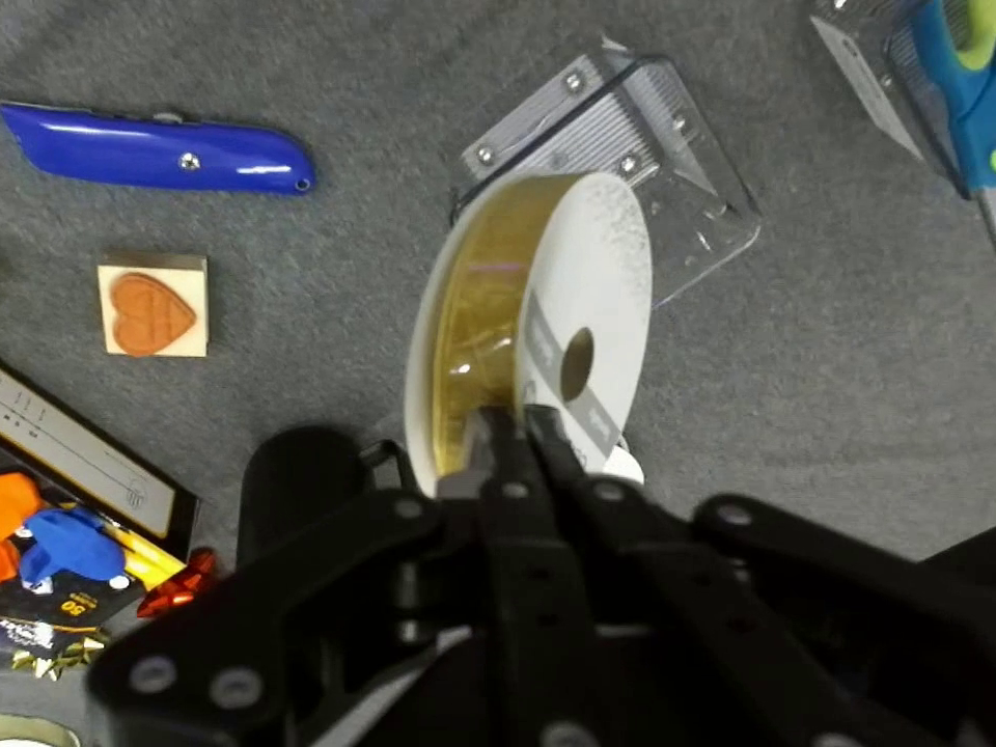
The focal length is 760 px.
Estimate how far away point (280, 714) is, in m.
0.085
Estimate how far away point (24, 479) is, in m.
0.403
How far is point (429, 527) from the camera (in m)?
0.115
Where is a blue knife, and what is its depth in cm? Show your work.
Location: (166, 154)
Edge pixels: (17, 139), (312, 164)
Size in the image = sqrt((312 - 17)**2 + (164 - 139)**2) = 296 px
True size ~ 13.6 cm
Depth = focal length * true size / size in the image = 760 * 13.6 / 296 = 34.9 cm
